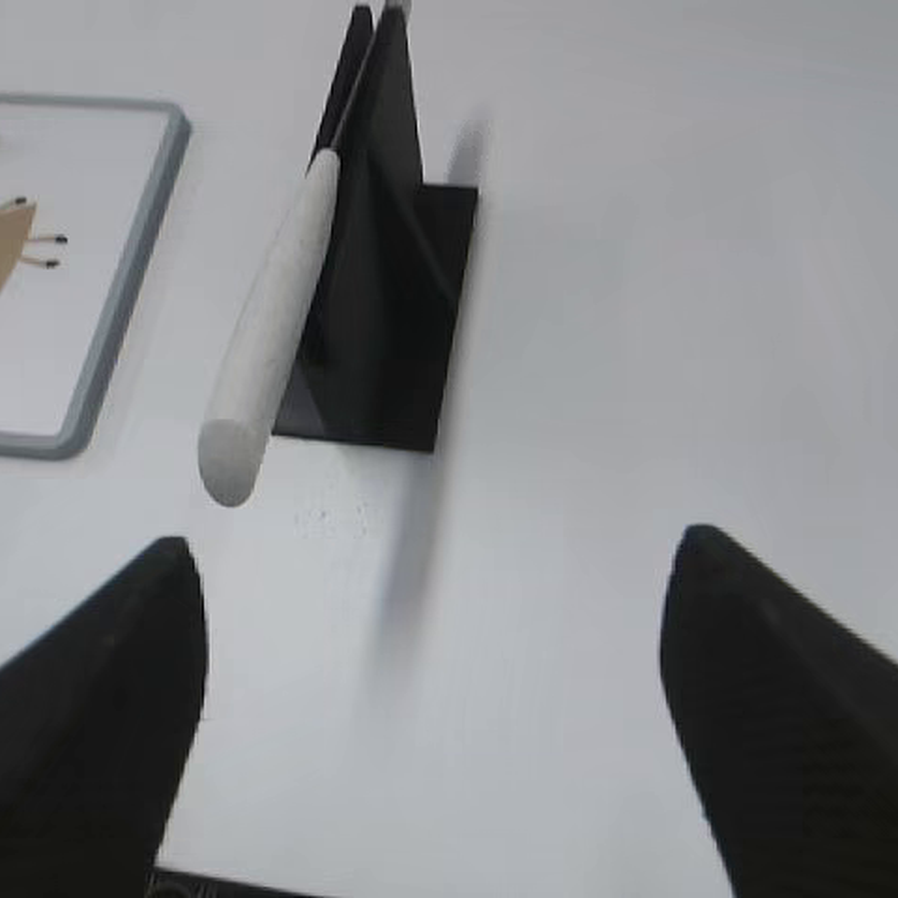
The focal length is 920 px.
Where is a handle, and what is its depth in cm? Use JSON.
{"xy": [249, 388], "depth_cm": 27.0}
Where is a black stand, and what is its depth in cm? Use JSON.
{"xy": [371, 373], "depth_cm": 40.0}
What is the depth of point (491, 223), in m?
0.474
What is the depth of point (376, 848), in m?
0.349
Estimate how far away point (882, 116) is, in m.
0.491
